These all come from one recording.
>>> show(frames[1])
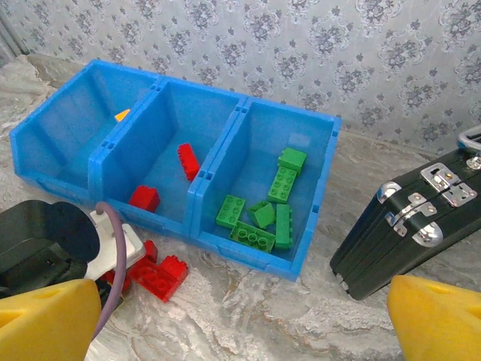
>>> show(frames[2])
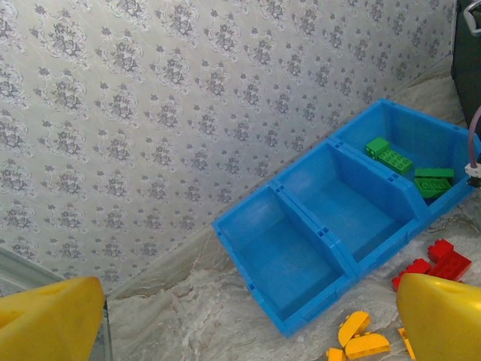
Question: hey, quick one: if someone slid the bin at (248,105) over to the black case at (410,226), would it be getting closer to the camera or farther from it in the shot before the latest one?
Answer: Closer

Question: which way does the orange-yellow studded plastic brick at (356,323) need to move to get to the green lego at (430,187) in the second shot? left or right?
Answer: Right

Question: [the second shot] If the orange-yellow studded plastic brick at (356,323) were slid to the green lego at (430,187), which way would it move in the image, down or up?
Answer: Up

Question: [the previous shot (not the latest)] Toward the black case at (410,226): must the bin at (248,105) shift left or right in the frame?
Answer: Right

